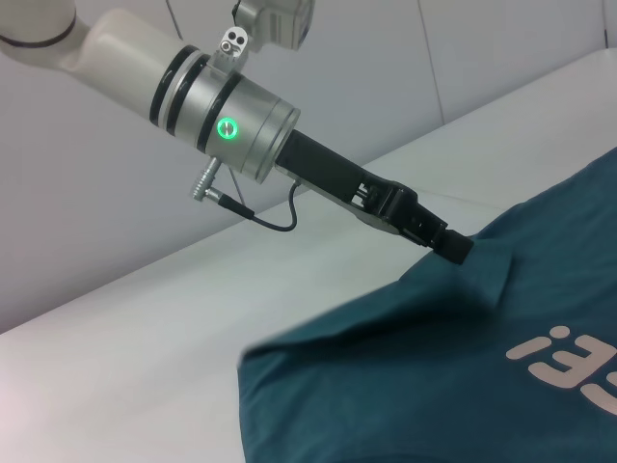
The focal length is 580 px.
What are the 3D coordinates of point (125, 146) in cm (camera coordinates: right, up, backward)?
(-24.1, 11.1, -74.6)

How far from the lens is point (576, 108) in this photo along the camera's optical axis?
2.666 ft

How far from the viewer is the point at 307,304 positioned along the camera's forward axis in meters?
0.548

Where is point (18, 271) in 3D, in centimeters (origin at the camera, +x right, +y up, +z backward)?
(-36.9, -4.7, -73.4)

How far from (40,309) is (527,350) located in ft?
2.018

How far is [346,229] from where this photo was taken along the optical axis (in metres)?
0.678

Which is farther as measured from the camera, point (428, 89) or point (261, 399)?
point (428, 89)

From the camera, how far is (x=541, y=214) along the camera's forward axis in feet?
1.817

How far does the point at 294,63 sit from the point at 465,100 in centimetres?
30.5

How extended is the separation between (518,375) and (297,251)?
332 millimetres

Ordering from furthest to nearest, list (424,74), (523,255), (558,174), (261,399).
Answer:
(424,74) → (558,174) → (523,255) → (261,399)

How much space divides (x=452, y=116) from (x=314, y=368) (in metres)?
0.618

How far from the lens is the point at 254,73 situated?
783mm

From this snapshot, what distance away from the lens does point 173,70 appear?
0.368 m

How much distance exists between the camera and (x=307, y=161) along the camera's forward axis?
0.386 metres

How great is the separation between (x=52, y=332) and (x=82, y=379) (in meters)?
0.142

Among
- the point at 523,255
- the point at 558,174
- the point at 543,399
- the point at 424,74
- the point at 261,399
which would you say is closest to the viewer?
the point at 543,399

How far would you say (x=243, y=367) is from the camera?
18.75 inches

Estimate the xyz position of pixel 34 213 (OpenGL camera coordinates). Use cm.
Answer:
(-34.4, 2.4, -72.2)

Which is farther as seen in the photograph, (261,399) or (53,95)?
(53,95)

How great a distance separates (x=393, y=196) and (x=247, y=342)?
209 mm

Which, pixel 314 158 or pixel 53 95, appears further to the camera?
pixel 53 95

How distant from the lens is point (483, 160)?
743mm
